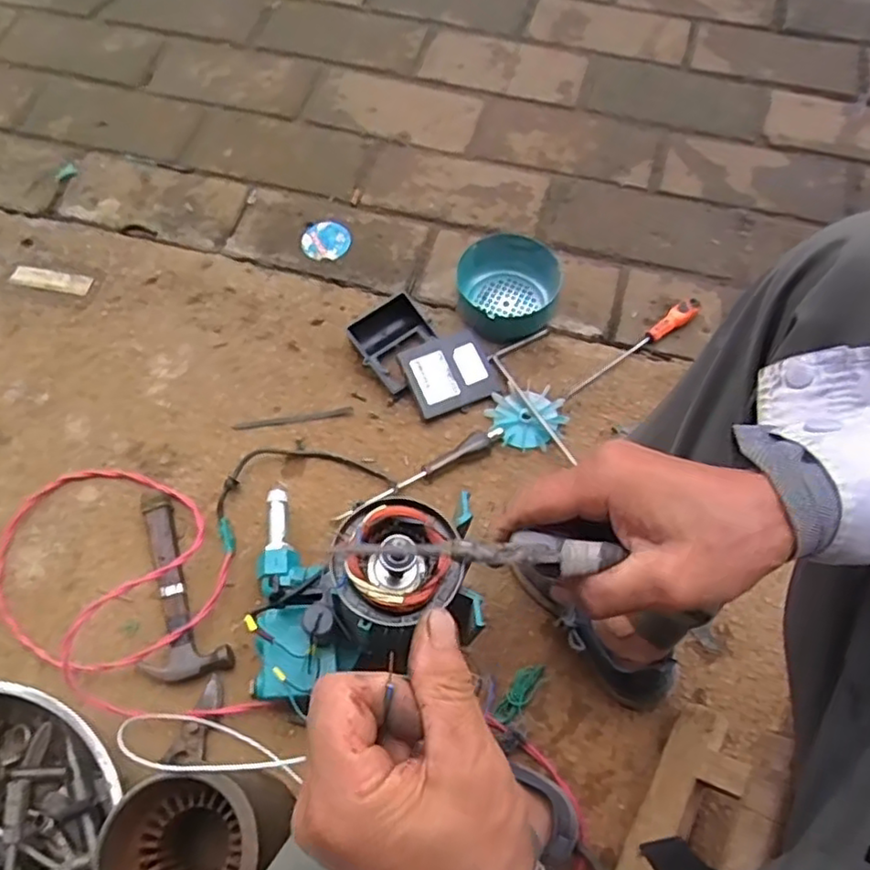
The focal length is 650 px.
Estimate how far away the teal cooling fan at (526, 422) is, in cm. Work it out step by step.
Edge pixels: (488, 416), (568, 416)
Actual size ≈ 10.8 cm
Size in pixels = 568 - 488 = 80 px
Depth = focal length × actual size / size in pixels = 650 × 10.8 / 80 = 87.8 cm
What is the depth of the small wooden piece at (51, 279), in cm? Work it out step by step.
Edge pixels: (10, 274), (91, 288)
Actual size ≈ 12.5 cm
Size in pixels = √((91 - 10)² + (288 - 274)²) = 82 px
Depth = focal length × actual size / size in pixels = 650 × 12.5 / 82 = 99.1 cm
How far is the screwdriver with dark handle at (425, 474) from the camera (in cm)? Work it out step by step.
Edge pixels: (335, 518), (502, 434)
Actual size ≈ 24.2 cm
Size in pixels = √((502 - 335)² + (518 - 434)²) = 187 px
Depth = focal length × actual size / size in pixels = 650 × 24.2 / 187 = 84.1 cm
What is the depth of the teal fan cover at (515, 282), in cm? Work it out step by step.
Edge pixels: (504, 233), (504, 345)
Actual size ≈ 16.2 cm
Size in pixels = 345 - 233 = 112 px
Depth = focal length × actual size / size in pixels = 650 × 16.2 / 112 = 94.0 cm
